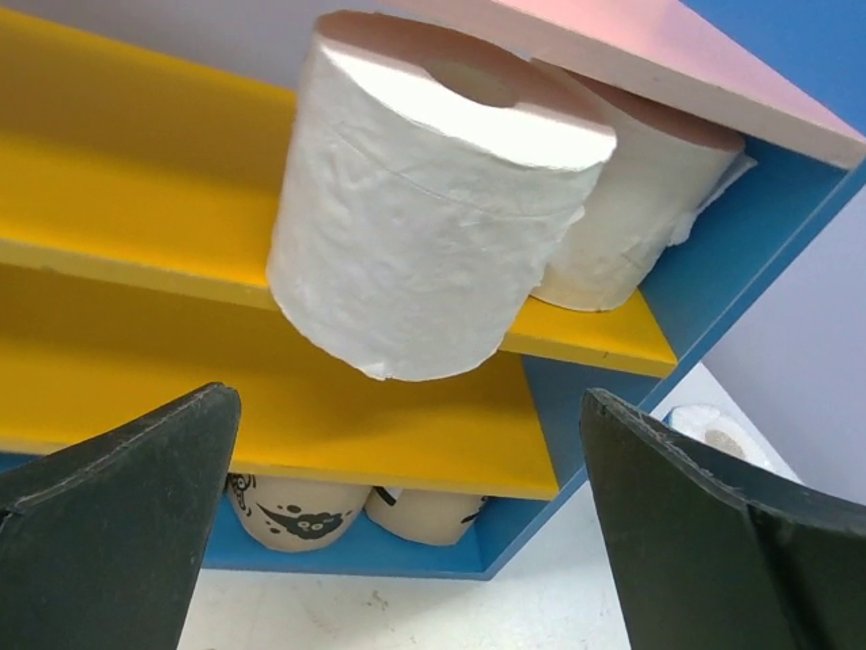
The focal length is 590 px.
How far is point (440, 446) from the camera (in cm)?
38.8
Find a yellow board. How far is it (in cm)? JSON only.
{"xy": [72, 155], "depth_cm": 26.2}
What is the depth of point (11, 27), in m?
0.32
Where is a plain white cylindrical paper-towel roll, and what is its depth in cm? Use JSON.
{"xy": [451, 149], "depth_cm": 17.0}
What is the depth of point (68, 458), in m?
0.10
